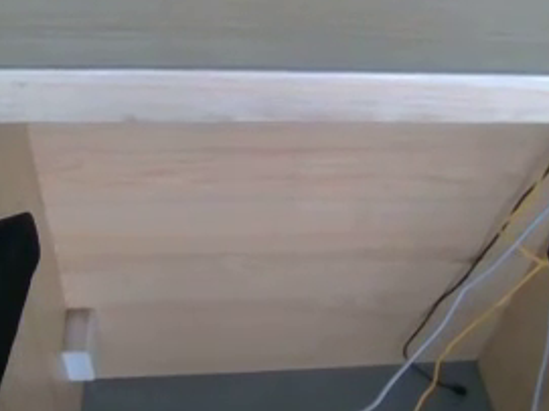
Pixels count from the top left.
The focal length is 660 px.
What's the camera-distance offset of the point at (x=521, y=403) beyond the point at (x=29, y=199) (meters)? -> 0.324m behind.
Say which is nearer to the lens: the point at (x=173, y=266) or the point at (x=535, y=55). -> The point at (x=535, y=55) is the nearer one.
Compare the point at (x=159, y=96) with the point at (x=252, y=162): which one is closer to the camera? -> I'd say the point at (x=159, y=96).
distance from the point at (x=535, y=55) to the point at (x=29, y=199) (meters)? -> It comes to 0.689m.
distance from camera to the point at (x=118, y=37) (meters)? -> Estimated at 0.192m.
Estimate the true distance between the point at (x=521, y=403) and the point at (x=118, y=37). I need it in meters. -> About 1.092m, straight-line.
Distance of the point at (x=159, y=96) relative to the point at (x=173, y=266) (meters)? -> It comes to 0.827m.
